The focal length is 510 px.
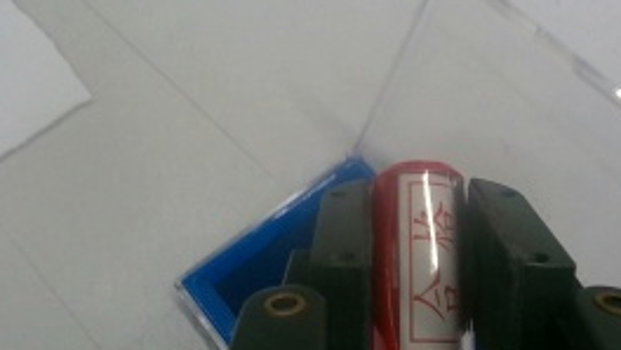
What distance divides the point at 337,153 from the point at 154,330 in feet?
0.334

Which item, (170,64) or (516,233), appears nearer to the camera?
(516,233)

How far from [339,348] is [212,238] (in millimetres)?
143

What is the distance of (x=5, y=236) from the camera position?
0.217 metres

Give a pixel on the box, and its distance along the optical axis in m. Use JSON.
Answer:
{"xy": [264, 254], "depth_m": 0.190}

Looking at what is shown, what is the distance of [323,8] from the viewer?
0.882ft

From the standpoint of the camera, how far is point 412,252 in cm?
8.8

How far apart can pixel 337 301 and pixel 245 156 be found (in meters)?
0.160

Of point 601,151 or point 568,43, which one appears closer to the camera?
point 601,151

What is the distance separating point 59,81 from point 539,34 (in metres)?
0.235

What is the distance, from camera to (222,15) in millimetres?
269

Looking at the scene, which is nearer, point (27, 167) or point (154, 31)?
point (27, 167)

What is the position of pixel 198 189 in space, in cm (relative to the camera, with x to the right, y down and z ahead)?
(-4.6, 0.6, 22.2)

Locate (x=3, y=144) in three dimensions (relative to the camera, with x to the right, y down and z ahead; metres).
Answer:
(-0.130, -0.013, 0.236)

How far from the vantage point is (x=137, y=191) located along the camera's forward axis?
223 millimetres

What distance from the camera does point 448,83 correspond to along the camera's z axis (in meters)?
0.242

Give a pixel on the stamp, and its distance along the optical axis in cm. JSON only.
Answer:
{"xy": [417, 266], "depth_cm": 8.7}

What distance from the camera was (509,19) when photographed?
26.0 cm

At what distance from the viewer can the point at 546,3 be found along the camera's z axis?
26.5 cm
